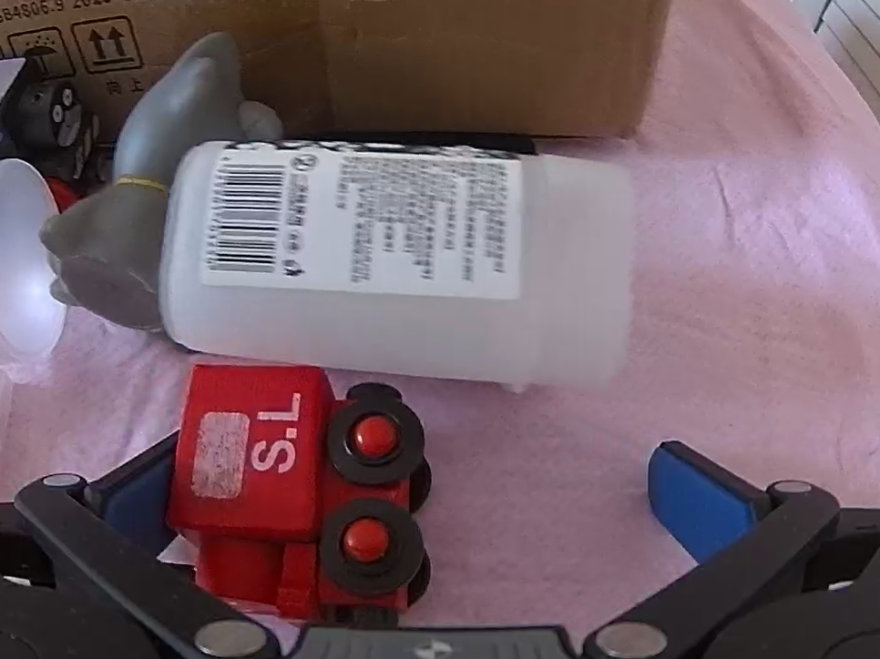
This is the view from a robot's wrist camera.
To make space for a caption beside the white bottle at pixel (463, 263), away from the red toy, should the image be padded on the right or left edge? Right
If the red toy should be pushed away from the white bottle at pixel (463, 263), do the fingers go on its right or left side in the camera image? Right
